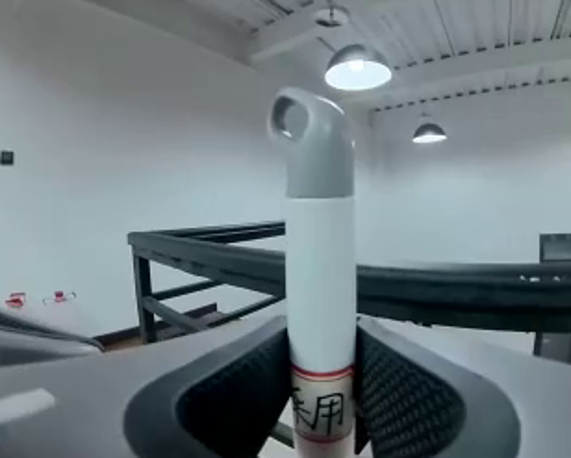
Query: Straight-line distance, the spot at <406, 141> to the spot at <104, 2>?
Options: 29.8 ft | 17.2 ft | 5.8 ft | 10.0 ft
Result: 17.2 ft
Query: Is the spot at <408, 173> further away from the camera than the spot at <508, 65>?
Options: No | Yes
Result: Yes
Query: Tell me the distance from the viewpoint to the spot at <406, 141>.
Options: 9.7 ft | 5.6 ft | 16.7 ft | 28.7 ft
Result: 16.7 ft
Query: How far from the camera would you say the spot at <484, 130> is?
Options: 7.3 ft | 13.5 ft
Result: 13.5 ft
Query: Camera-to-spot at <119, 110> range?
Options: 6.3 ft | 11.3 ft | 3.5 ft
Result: 6.3 ft
